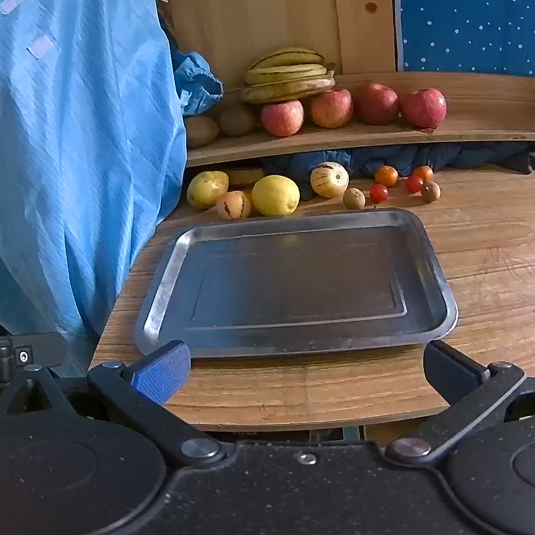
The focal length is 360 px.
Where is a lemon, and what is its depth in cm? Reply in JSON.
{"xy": [275, 195], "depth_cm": 43.7}
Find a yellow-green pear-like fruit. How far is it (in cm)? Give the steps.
Location: (207, 188)
Edge pixels: (191, 205), (222, 171)
Apparent size = √((222 − 191)² + (205 − 171)²) = 46 px
True size ≈ 6.5 cm
Depth = focal length × true size ÷ apparent size = 360 × 6.5 ÷ 46 = 50.9 cm
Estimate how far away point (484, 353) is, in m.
0.277
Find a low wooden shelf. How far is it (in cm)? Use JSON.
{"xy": [495, 116], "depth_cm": 51.8}
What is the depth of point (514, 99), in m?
0.525
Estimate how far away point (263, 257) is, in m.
0.407
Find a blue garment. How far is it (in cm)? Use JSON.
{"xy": [40, 141], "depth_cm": 27.6}
